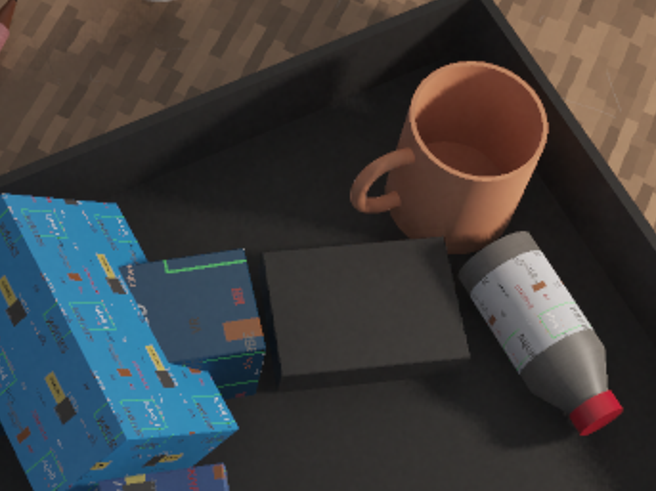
> Give me the depth of the point at 218,419. In cm, please. A rough figure will do. Answer in JSON.
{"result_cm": 97}
> Estimate the camera's range to the bottle at 542,329. In cm, please. A rough figure will do. Answer in JSON.
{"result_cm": 103}
> How far off is the point at 2,130 from whoever took this picture, in cm? A rough figure will do. Answer in JSON.
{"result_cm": 111}
> What is the direct line distance between the point at 358,214 and the bottle at 542,329, in cm? A rough figure will do. Answer in JSON.
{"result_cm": 15}
> Is the separation between the point at 410,457 and the camera under 50 cm? Answer in JSON.
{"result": false}
> Tell me the distance from the camera to the point at 358,214. In cm, please. A rough figure will do. Answer in JSON.
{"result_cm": 111}
> What depth does the camera see the point at 171,362 at, in cm? A rough figure will do. Answer in JSON.
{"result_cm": 97}
> What's the z-distance of the point at 301,448 from the camera, in cm? A rough figure will do. Answer in JSON.
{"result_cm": 103}
